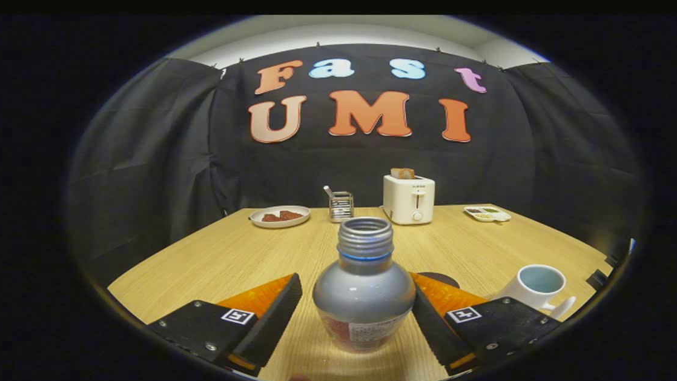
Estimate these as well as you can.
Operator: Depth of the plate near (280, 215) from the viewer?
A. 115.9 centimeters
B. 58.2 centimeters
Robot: B. 58.2 centimeters
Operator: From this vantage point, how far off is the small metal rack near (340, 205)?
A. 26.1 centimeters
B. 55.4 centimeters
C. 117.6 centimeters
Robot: B. 55.4 centimeters
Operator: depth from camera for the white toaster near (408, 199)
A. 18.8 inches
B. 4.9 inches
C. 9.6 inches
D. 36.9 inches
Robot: A. 18.8 inches
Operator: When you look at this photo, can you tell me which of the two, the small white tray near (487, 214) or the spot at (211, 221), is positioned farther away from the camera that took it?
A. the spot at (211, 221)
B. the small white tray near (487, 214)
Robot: A. the spot at (211, 221)
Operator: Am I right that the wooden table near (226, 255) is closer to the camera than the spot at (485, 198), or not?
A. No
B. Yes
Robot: B. Yes
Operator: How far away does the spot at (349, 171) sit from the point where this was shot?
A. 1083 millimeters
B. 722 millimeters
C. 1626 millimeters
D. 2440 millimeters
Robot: B. 722 millimeters
